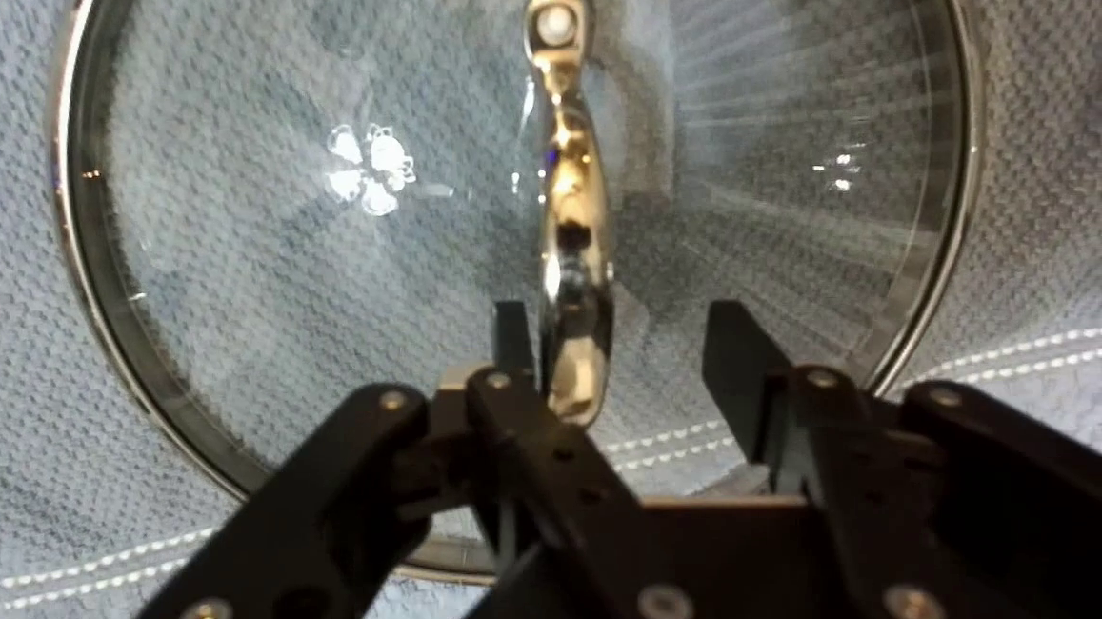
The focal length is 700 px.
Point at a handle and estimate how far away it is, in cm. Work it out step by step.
Position in the image: (579, 304)
Endpoints: (543, 209), (607, 207)
Apparent size = sqrt((607 - 543)**2 + (209 - 207)**2) = 64 px
Real size ~ 1.3 cm
Depth = focal length * real size / apparent size = 700 * 1.3 / 64 = 14.2 cm
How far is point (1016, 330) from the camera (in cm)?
23.5
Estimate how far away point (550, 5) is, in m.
0.158
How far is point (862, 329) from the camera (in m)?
0.230
